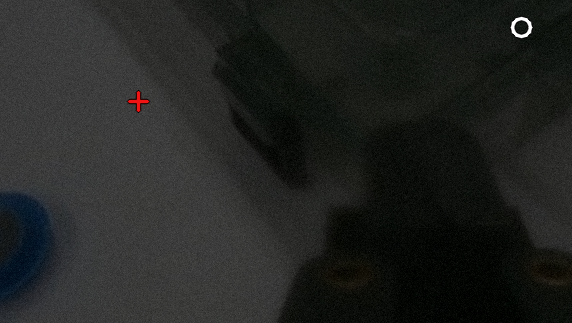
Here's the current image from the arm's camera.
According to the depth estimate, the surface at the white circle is 116 mm from the camera.
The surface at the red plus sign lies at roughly 180 mm from the camera.
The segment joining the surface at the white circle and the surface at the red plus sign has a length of 108 mm.
